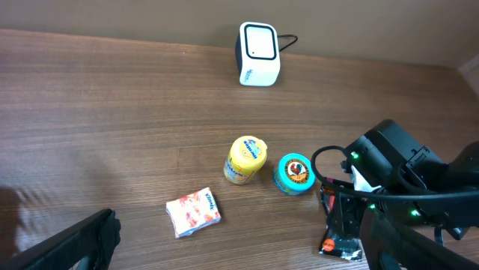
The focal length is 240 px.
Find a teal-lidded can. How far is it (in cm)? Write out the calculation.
Pixel: (293, 175)
Edge pixels: (283, 157), (302, 192)
Apparent size = √((302 - 283)² + (192 - 157)²) = 40 px
True size ≈ 7.0 cm
Depth = focal length · true size / apparent size = 240 · 7.0 / 40 = 42.0 cm
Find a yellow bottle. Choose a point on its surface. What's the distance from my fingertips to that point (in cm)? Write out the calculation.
Where the fingertips would meet: pixel (237, 221), depth ≈ 9.5 cm
Yellow bottle: pixel (247, 157), depth ≈ 36.7 cm
Ahead = object depth - fingertip depth = 36.7 - 9.5 = 27.2 cm
Right of the fingertips ≈ 1.2 cm
Down from the fingertips ≈ -0.2 cm
Straight-line distance = √(ahead² + right² + down²) = √(27.2² + 1.2² + (-0.2)²) = 27.2 cm
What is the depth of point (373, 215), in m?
0.087
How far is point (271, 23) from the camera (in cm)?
59.1
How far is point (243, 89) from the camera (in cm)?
55.5
